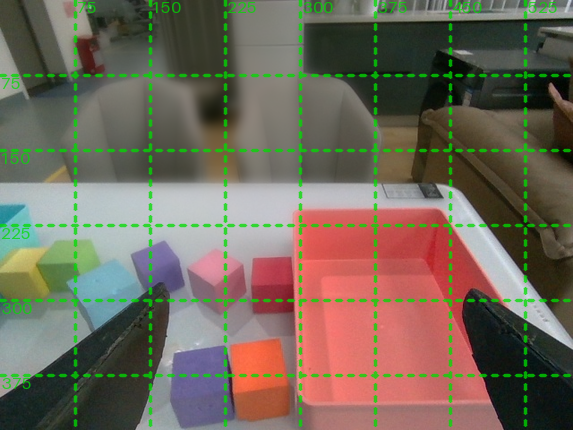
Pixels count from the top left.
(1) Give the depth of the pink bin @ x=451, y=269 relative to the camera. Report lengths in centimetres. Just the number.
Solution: 53.7
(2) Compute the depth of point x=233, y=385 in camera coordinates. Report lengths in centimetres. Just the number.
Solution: 37.5
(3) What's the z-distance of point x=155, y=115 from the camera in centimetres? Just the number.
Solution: 117.7
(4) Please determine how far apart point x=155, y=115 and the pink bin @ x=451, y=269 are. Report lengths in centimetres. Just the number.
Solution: 102.5
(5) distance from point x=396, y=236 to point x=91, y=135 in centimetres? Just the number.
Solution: 103.8
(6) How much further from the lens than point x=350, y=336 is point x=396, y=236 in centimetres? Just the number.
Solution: 11.0
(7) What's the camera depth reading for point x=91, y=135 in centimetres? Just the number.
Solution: 115.7
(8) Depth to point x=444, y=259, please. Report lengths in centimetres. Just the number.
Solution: 56.0
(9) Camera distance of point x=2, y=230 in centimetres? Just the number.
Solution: 56.2
